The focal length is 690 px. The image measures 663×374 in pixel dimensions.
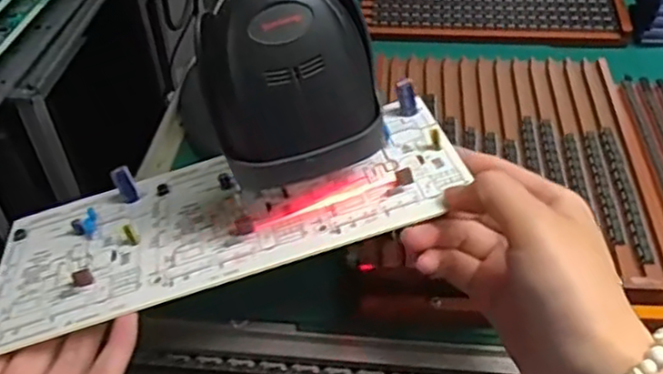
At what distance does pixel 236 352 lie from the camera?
0.408 m

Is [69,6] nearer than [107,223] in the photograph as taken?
No

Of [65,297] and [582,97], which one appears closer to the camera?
[65,297]

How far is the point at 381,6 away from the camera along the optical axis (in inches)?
25.84

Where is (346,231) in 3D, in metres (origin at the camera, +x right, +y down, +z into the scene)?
(0.007, 0.022, 0.338)

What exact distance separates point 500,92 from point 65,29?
54.7cm

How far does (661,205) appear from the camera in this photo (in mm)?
442

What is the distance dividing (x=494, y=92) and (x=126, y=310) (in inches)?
12.69

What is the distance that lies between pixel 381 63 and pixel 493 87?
9.4 cm

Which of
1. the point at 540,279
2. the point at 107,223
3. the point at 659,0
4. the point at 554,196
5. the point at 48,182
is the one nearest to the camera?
the point at 540,279

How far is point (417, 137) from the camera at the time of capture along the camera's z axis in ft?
1.270

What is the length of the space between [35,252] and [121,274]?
71 millimetres

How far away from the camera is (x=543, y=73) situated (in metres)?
0.537

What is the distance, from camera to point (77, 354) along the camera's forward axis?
34.0 centimetres

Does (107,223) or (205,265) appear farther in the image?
(107,223)

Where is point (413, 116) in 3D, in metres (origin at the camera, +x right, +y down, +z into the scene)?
(0.048, -0.041, 0.406)

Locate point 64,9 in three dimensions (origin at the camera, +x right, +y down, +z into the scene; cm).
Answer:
(-31.8, -21.1, 83.1)

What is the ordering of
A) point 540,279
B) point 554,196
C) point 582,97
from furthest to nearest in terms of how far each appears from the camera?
point 582,97 → point 554,196 → point 540,279

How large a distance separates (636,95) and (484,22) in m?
0.157

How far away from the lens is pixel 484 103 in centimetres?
51.5

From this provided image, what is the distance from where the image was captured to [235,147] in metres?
0.320

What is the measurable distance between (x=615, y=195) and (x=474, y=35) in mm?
234

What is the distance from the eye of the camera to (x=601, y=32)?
1.987ft
